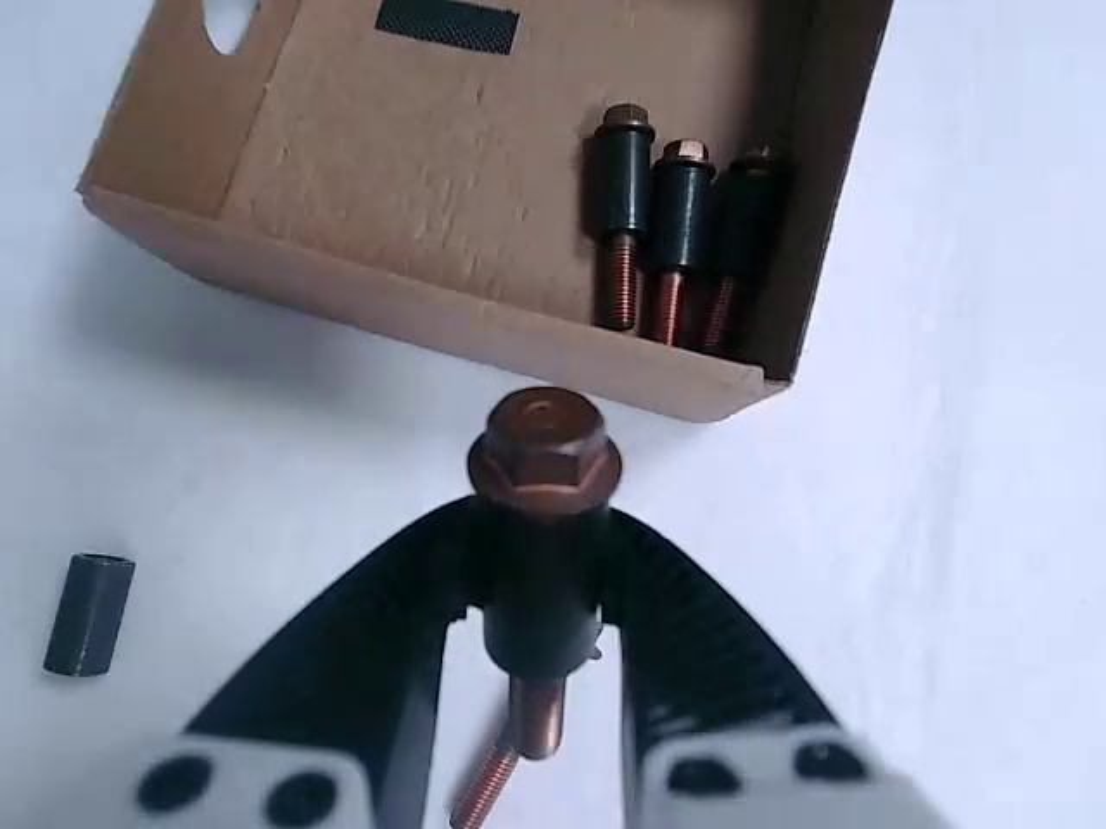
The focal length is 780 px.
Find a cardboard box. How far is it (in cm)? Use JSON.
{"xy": [432, 156], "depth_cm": 27.1}
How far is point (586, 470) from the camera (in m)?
0.11
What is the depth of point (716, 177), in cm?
26.8
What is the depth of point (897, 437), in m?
0.26
